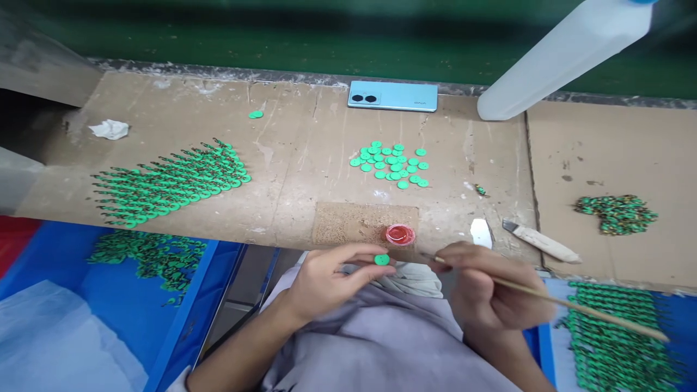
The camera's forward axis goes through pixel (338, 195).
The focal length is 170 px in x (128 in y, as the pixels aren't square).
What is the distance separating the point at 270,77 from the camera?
1.111 feet

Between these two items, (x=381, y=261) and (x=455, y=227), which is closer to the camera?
(x=381, y=261)

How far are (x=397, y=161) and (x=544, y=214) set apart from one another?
0.829 ft

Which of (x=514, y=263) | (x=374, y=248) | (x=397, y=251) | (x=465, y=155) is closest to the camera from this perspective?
(x=514, y=263)

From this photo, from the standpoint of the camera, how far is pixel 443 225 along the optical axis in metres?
0.270

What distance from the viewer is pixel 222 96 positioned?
0.332 m

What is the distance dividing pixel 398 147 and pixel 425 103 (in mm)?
123

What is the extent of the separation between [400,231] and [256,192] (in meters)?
0.245

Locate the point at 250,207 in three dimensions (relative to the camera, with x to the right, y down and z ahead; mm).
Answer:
(-144, 26, 282)

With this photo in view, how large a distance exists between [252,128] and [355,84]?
0.723ft

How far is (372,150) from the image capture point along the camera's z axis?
29.9 centimetres

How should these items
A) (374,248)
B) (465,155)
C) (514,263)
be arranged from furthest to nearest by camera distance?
(465,155) > (374,248) > (514,263)

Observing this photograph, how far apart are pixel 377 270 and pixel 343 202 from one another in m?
0.135

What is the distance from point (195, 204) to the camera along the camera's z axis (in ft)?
0.938

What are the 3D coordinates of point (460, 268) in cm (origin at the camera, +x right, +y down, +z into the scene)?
(9.2, 7.3, 13.1)

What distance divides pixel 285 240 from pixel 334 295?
13.1 centimetres

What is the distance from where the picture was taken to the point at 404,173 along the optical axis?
11.40 inches

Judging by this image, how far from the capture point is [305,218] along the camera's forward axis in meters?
0.276

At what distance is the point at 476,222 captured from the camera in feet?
0.889

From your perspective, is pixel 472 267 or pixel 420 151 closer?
pixel 472 267

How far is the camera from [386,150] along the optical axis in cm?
29.8

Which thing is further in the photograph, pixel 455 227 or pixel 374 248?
pixel 455 227

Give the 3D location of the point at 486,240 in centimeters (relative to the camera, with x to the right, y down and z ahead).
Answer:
(22.6, 9.0, 26.5)
